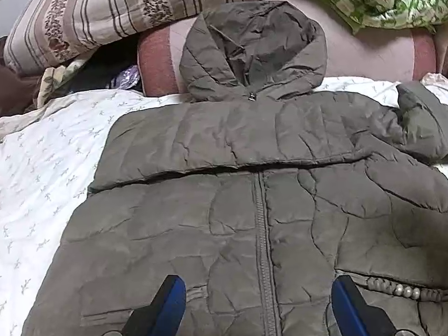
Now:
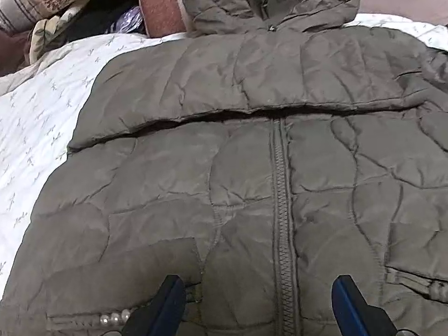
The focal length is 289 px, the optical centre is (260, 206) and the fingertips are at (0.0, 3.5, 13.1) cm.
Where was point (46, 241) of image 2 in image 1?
[77, 260]
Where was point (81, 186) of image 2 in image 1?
[106, 219]
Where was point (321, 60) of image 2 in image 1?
[291, 125]
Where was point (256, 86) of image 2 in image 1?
[242, 148]
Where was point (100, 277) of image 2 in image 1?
[129, 283]
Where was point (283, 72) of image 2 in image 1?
[262, 136]
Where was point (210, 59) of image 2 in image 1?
[206, 123]
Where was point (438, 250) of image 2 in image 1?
[373, 256]
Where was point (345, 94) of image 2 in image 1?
[308, 153]
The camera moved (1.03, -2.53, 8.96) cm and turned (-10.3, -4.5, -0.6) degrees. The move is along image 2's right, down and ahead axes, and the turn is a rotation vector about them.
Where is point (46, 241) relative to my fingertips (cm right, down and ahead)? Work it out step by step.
In image 1: (77, 260)
Lens distortion: too large to triangulate
Depth by eye ≈ 20.7 cm
Right of the camera ≈ -19.3 cm
Down from the camera ≈ 3.2 cm
From the fingertips = (right, down, depth) - fingertips = (-19.3, 3.2, 20.7) - (0.0, 3.5, 13.1) = (-19.3, -0.3, 7.6) cm
Between the fingers? no
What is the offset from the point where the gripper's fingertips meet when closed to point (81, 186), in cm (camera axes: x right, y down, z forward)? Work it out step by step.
In image 1: (106, 219)
Lens distortion: too large to triangulate
Depth by eye ≈ 24.1 cm
Right of the camera ≈ -17.3 cm
Down from the camera ≈ -1.9 cm
From the fingertips = (right, down, depth) - fingertips = (-17.3, -1.9, 24.1) - (0.0, 3.5, 13.1) = (-17.3, -5.4, 11.0) cm
Between the fingers? no
